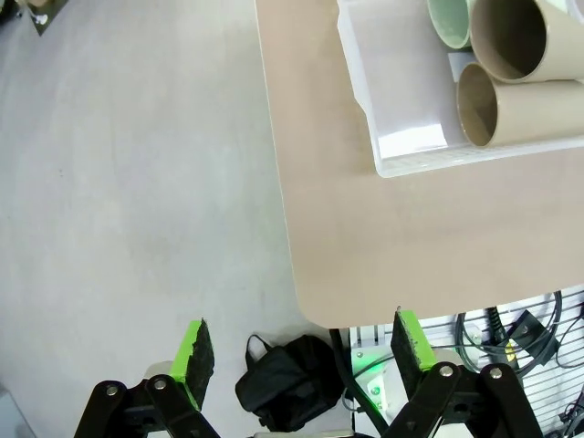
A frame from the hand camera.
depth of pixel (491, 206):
33.3 cm
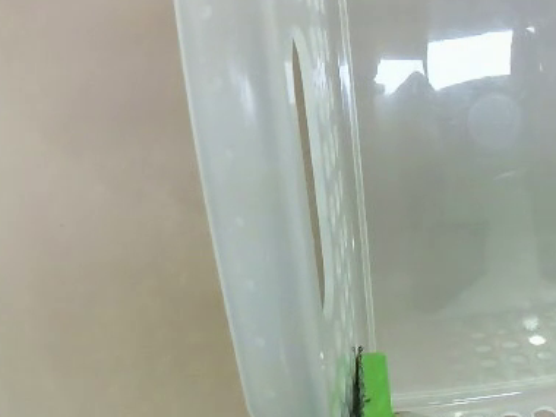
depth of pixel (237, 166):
7.3 cm
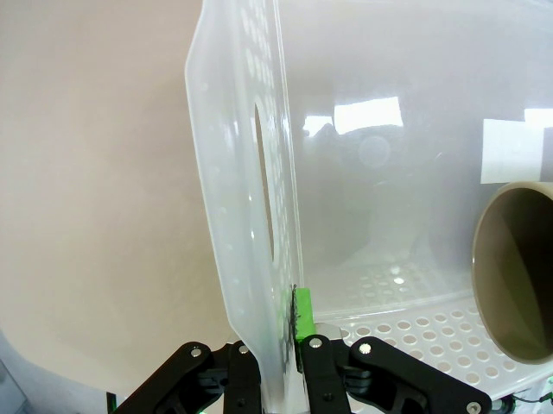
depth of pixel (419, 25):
12.4 cm
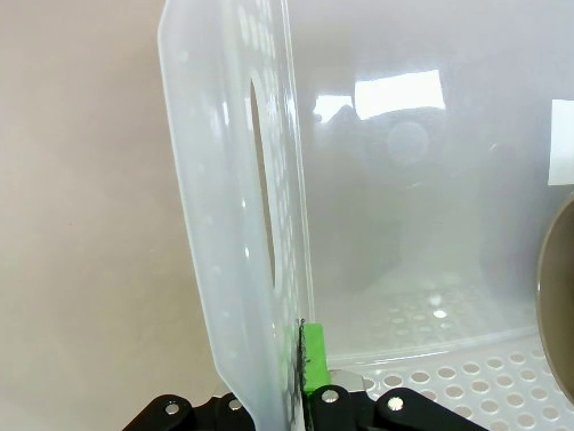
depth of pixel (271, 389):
9.1 cm
